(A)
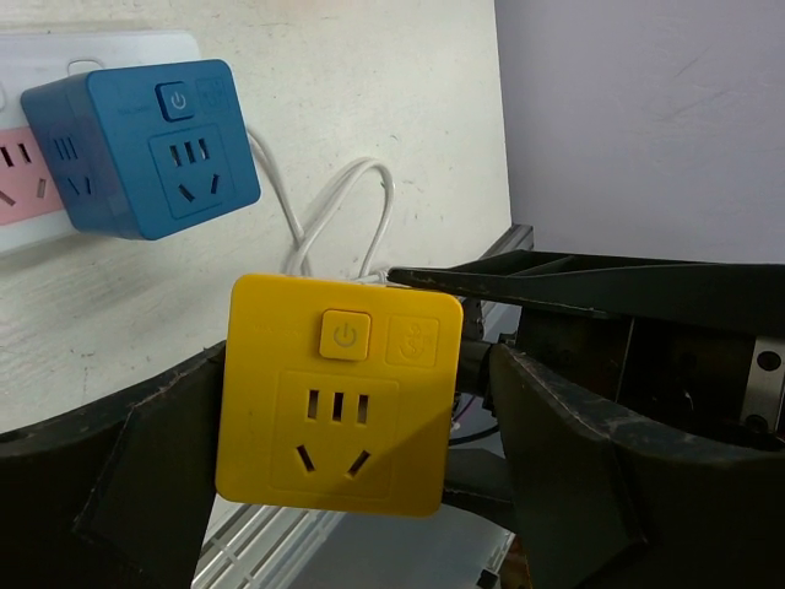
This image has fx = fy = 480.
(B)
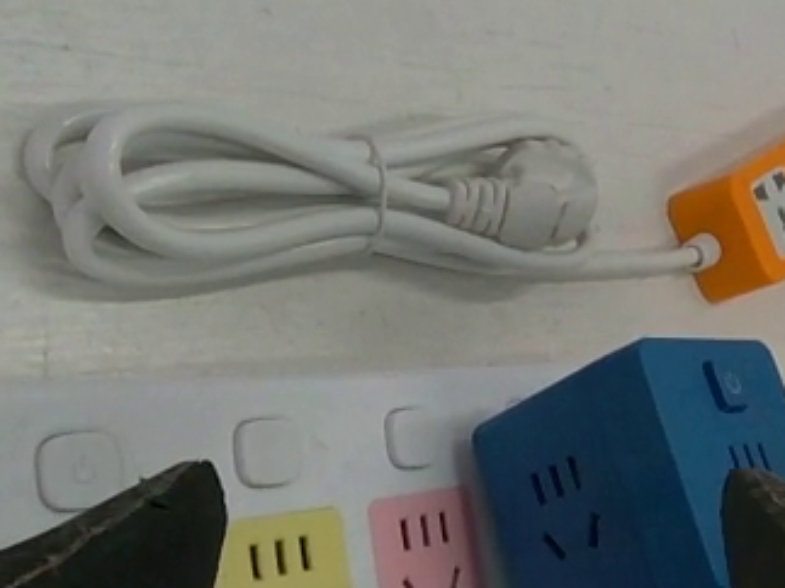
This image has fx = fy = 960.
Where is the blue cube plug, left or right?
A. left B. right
B
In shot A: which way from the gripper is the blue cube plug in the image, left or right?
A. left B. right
A
